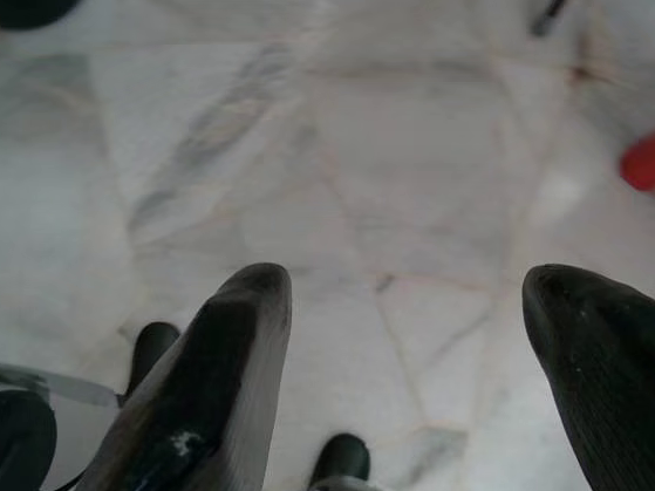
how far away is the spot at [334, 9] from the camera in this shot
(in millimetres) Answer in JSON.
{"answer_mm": 800}
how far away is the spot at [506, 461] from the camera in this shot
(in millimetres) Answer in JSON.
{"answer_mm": 601}
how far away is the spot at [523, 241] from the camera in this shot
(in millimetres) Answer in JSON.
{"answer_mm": 670}
